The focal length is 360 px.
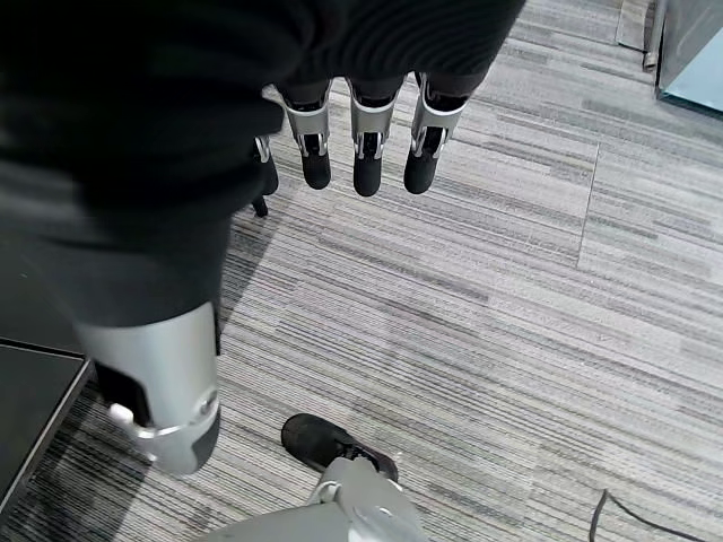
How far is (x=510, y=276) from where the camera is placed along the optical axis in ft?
2.076

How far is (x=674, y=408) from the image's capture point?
1.788ft

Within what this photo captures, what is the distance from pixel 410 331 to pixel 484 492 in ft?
0.836

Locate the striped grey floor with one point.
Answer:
(542,294)

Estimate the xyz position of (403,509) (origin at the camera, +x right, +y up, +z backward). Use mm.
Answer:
(47, -175, -284)

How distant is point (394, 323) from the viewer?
0.612 metres

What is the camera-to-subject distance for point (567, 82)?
31.12 inches

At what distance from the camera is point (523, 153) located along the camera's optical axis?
28.63 inches

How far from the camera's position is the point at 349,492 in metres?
0.271

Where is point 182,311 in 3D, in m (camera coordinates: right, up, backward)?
(-0.028, -0.004, -0.062)

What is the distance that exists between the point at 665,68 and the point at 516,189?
42.7 centimetres

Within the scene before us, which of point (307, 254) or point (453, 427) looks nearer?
point (453, 427)

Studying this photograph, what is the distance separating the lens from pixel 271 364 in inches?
23.50

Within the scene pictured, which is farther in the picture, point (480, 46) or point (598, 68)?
point (598, 68)

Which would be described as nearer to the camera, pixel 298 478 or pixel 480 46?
pixel 480 46

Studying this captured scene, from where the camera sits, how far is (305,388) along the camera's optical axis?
0.580 metres

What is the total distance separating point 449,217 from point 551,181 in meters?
0.219

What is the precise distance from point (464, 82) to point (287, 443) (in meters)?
0.546
